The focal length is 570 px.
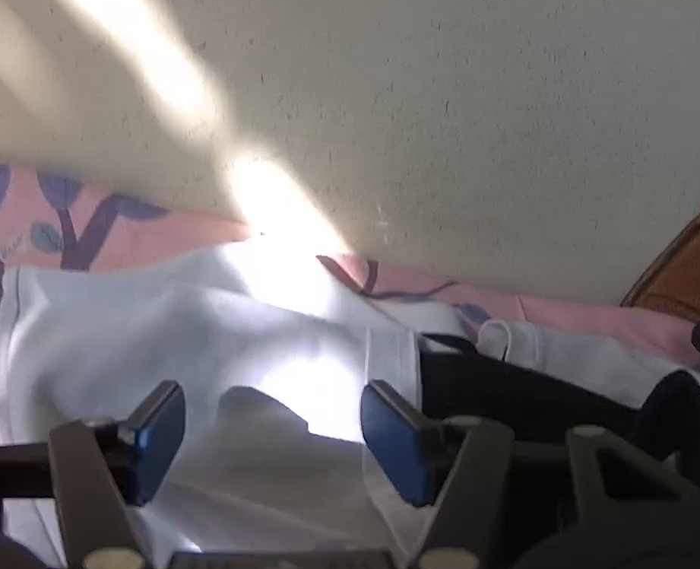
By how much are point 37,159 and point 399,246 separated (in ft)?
0.675

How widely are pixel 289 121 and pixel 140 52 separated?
0.080 m

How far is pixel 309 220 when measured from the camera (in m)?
0.306

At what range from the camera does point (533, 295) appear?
0.369 m

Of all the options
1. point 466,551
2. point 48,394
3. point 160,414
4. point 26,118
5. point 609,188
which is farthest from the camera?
point 609,188

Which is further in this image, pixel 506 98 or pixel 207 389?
pixel 506 98

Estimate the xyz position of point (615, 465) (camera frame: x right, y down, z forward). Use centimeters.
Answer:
(4.6, 3.1, 8.6)

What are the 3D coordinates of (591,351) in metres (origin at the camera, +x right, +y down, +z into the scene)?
(0.148, 0.041, 0.323)

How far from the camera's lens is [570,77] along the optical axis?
0.274 meters

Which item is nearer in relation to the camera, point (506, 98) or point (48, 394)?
point (48, 394)

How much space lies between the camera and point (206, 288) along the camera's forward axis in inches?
8.39

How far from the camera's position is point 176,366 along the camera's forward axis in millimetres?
185

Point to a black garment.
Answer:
(609, 424)

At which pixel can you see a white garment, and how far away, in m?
(191, 341), 0.192 m

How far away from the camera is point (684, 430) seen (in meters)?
0.237

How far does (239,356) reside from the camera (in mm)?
197

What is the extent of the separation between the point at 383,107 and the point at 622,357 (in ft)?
0.701

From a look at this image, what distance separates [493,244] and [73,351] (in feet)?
0.814

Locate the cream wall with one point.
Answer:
(267, 44)

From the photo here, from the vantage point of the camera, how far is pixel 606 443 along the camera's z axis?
0.297 feet
